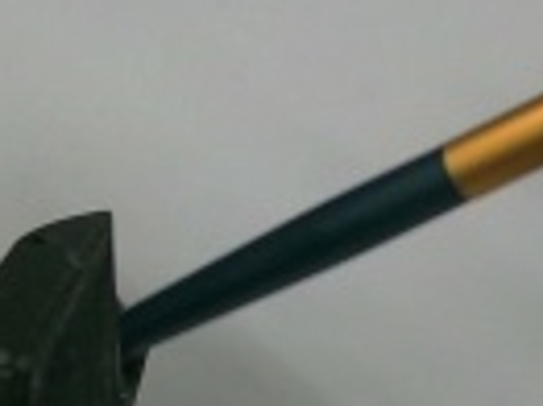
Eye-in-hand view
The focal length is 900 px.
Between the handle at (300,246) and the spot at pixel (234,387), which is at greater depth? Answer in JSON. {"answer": "spot at pixel (234,387)"}
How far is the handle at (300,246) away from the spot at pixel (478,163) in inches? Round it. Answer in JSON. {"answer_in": 1}
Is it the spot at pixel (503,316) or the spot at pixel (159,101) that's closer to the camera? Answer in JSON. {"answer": "spot at pixel (503,316)"}
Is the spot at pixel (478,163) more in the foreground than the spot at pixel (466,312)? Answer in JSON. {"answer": true}
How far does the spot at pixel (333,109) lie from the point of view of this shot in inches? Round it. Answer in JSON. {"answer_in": 10}
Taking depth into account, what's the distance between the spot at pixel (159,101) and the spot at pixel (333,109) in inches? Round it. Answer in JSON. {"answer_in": 2}
